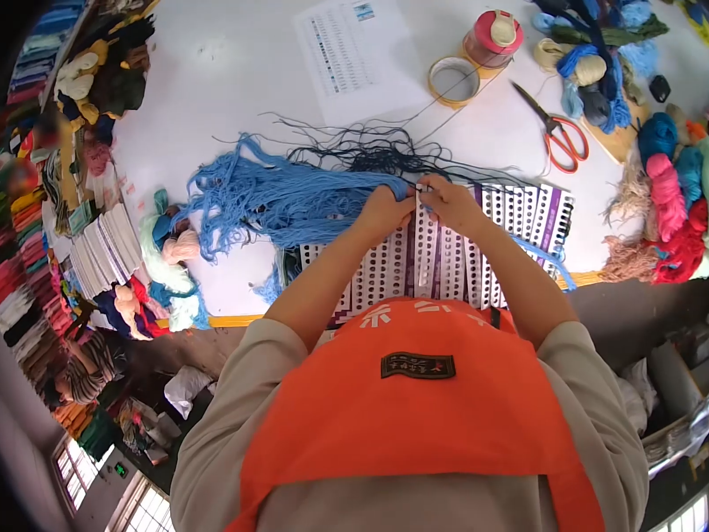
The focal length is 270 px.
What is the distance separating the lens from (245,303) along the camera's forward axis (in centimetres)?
77.1

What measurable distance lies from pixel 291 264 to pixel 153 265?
1.604 feet

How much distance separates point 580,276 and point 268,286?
2.581 feet

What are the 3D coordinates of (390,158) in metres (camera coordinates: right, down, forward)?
(0.065, -0.205, 0.488)

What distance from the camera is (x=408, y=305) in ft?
0.91

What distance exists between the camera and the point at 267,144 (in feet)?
1.76

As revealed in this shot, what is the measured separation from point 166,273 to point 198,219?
210mm

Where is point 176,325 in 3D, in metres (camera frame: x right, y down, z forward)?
(-0.670, 0.218, 0.847)

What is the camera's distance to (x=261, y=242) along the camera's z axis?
2.144 feet

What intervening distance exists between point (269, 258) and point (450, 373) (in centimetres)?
56.1

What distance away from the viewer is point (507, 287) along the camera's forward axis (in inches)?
13.53

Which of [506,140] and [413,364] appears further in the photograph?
[506,140]

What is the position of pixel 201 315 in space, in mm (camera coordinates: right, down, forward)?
(-540, 169, 841)

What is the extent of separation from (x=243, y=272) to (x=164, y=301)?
0.43m

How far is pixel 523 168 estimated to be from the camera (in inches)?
16.85

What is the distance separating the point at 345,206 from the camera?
0.51 meters

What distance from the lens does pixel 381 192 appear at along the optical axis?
438 mm

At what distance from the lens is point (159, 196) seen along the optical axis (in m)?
0.66

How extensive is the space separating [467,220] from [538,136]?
0.822ft
